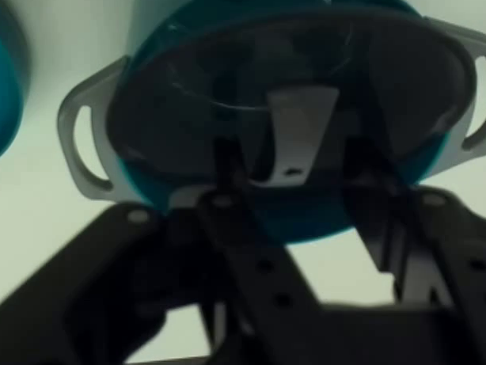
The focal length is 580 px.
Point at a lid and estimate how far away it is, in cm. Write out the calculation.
Location: (290, 83)
Edge pixels: (108, 113), (474, 83)
Size in the image = √((474 − 108)² + (113 − 83)²) = 367 px
Real size ≈ 10.9 cm
Depth = focal length × real size / size in the image = 580 × 10.9 / 367 = 17.2 cm
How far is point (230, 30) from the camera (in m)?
0.152
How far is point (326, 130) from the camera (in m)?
0.172
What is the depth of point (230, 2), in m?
0.158
